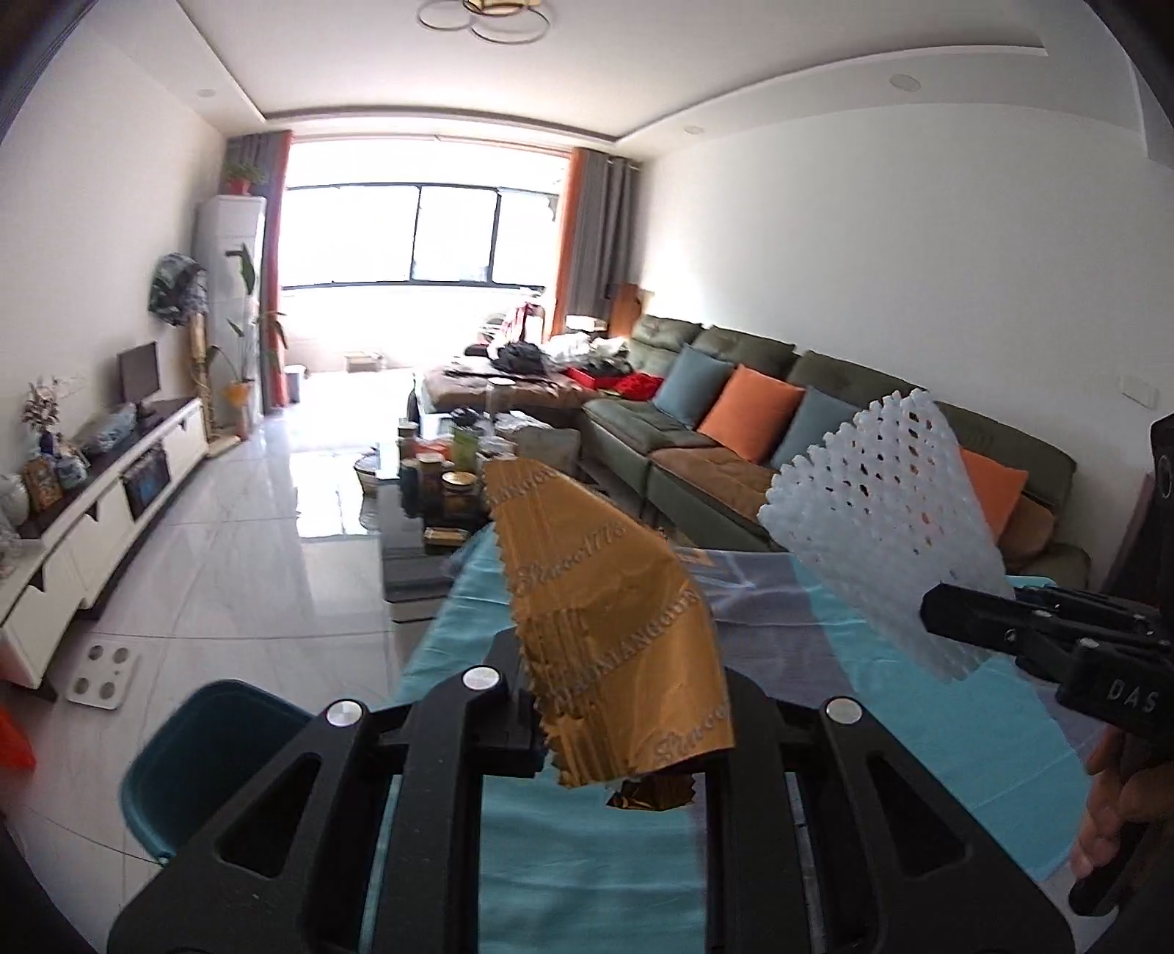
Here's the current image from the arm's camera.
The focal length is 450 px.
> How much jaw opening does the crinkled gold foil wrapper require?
about 32 mm
